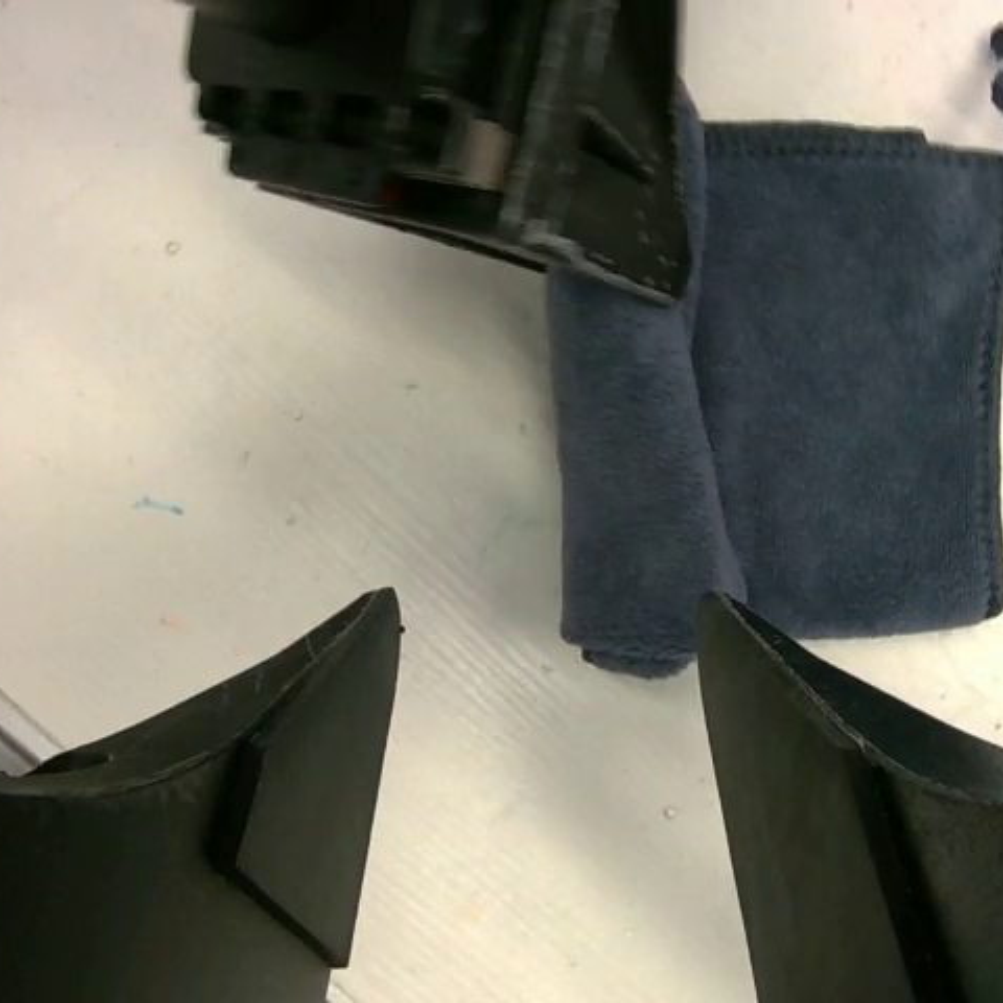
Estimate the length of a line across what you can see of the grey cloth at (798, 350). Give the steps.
Real size ≈ 14.5 cm
Edge pixels: (788, 123), (812, 637)
Size in the image = √((812 - 788)² + (637 - 123)²) = 515 px
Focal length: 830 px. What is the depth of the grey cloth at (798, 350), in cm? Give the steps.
Distance from the camera = focal length × real size / size in the image = 830 × 14.5 / 515 = 23.4 cm
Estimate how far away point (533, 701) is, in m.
0.253
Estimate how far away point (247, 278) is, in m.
0.252
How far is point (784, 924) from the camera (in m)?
0.096
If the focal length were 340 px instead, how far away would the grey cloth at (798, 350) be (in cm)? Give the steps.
Distance from the camera = focal length × real size / size in the image = 340 × 14.5 / 515 = 9.6 cm
